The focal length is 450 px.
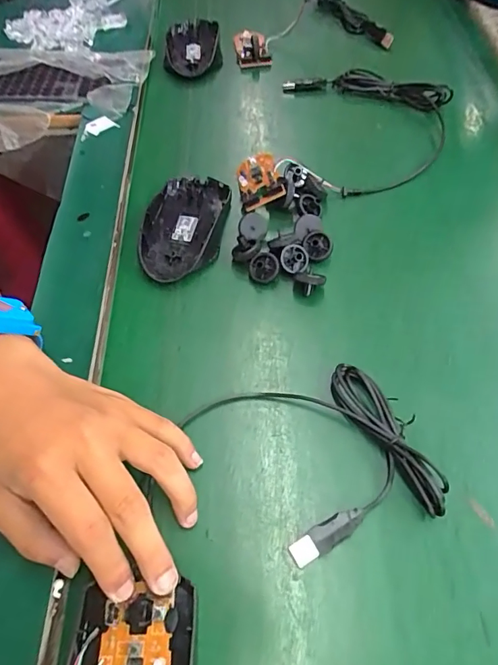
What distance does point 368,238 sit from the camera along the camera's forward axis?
1.306 ft

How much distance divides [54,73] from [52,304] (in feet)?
0.987

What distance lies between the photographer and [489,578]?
0.246 meters

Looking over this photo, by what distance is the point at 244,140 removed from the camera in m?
0.444

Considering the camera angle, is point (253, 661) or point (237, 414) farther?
point (237, 414)

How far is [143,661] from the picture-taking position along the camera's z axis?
0.225 m

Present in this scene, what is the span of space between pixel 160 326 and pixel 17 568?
6.98 inches

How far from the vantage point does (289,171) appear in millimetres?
403

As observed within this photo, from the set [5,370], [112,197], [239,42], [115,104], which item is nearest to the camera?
[5,370]

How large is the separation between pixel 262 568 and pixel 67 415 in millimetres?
136

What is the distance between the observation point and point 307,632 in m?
0.236

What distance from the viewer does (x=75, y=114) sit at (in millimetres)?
457

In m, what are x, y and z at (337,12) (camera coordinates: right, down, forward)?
(0.111, -0.402, 0.568)

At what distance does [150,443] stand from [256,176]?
258 mm

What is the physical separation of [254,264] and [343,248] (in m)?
0.097

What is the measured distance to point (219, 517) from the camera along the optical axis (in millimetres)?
265

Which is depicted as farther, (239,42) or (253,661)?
(239,42)

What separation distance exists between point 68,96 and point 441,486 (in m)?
0.492

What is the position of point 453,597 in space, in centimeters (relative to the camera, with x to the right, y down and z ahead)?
(10.9, 14.2, 24.2)

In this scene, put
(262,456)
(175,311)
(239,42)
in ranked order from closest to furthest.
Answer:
(262,456) → (175,311) → (239,42)

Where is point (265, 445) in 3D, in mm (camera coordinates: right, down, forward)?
(11, 71, 287)

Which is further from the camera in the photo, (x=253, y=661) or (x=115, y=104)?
(x=115, y=104)

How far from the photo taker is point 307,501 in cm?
27.0
